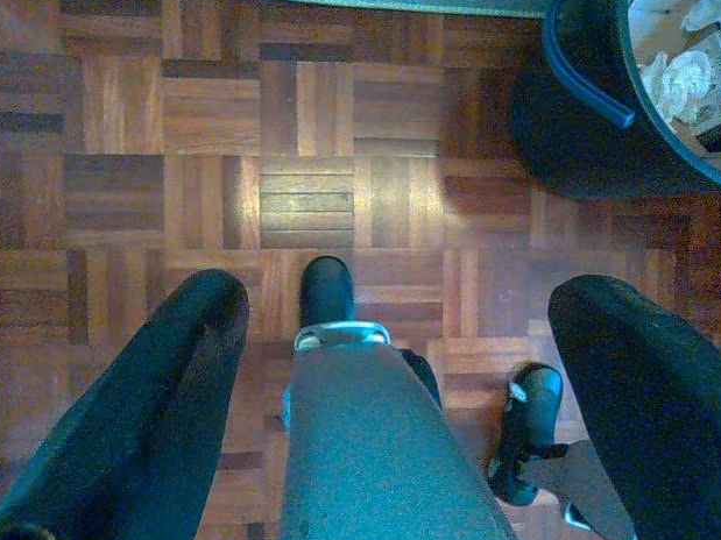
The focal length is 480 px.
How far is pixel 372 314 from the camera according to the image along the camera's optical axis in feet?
2.089

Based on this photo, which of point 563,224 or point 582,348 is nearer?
point 582,348

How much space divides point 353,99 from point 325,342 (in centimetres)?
41.9

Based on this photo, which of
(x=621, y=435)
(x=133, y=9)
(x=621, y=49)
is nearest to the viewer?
(x=621, y=435)

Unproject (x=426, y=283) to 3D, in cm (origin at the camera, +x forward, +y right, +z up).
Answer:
(64.3, 9.0, -1.8)

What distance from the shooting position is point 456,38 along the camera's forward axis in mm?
642

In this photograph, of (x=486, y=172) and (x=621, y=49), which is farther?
(x=486, y=172)

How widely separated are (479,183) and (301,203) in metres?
0.246

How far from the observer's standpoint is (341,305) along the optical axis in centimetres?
58.9

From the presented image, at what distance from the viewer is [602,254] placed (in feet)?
2.198

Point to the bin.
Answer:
(598, 121)

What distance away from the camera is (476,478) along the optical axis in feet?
0.465

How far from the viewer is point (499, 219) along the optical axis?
655 millimetres

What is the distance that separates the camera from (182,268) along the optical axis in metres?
0.613

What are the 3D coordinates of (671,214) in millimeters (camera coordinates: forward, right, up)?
(682, 457, 81)

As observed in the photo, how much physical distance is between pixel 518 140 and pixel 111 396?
638mm

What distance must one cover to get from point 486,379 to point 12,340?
621 mm

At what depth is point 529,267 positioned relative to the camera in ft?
2.162
